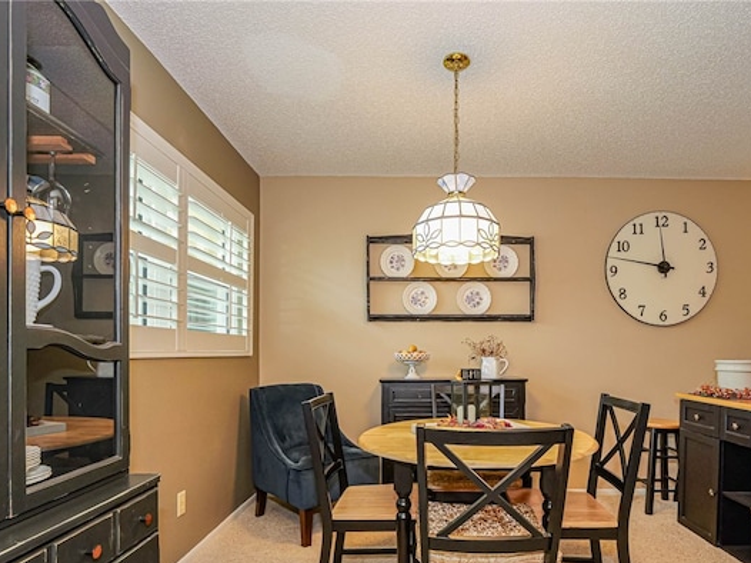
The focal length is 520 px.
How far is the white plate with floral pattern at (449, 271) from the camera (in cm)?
416.0
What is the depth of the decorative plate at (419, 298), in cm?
416.8
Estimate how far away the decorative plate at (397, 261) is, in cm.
416.0
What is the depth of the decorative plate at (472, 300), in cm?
418.8
